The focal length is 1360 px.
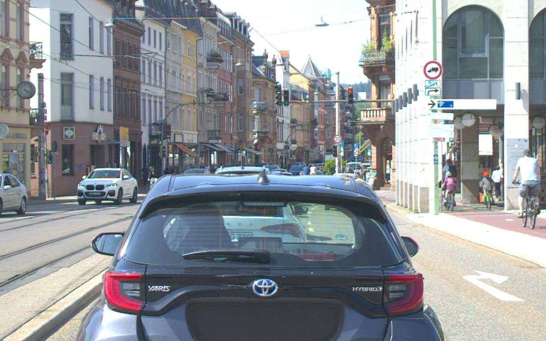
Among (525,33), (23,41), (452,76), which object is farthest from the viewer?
(23,41)

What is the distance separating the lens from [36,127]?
73.5m

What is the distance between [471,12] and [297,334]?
4016 cm

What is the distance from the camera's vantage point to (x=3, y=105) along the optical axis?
68198mm

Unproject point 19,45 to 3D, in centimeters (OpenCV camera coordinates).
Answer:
(-1315, -644, 7049)

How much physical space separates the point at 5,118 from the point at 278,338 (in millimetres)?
63963

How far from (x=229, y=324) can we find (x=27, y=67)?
67451 millimetres

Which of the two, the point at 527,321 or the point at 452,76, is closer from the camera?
the point at 527,321

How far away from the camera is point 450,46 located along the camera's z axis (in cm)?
4489

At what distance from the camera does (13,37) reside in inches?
2745

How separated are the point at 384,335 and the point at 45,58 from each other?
70497 millimetres

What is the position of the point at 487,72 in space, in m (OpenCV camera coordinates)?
(6.45, -2.94, 41.04)

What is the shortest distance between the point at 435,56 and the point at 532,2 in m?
3.59

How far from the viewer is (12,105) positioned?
69676 millimetres

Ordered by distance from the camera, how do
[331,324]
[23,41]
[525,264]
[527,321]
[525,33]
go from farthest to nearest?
[23,41], [525,33], [525,264], [527,321], [331,324]

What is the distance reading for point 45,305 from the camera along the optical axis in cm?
1396

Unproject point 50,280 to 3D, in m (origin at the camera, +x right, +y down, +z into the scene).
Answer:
(-2.84, 1.40, 17.33)

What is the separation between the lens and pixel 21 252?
78.3 ft

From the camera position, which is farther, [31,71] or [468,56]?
[31,71]

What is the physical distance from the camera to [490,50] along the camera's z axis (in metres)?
45.2

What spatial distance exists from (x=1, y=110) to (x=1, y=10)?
5001 millimetres

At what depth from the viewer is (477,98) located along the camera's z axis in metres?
41.2

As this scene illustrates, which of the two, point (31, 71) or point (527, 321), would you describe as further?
point (31, 71)
